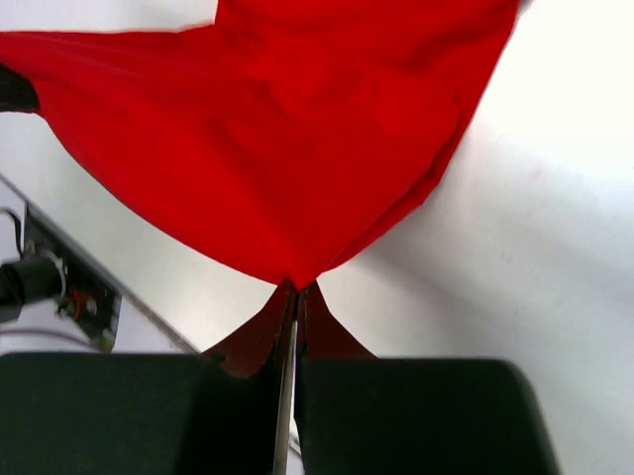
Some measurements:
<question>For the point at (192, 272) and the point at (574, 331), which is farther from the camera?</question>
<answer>The point at (192, 272)</answer>
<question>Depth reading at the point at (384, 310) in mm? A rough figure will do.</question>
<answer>Roughly 293 mm</answer>
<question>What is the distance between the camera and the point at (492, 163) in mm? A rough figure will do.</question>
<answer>Roughly 235 mm</answer>
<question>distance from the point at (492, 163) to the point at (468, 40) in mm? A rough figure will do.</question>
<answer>Roughly 74 mm</answer>
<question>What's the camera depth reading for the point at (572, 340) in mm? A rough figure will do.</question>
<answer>Roughly 232 mm</answer>
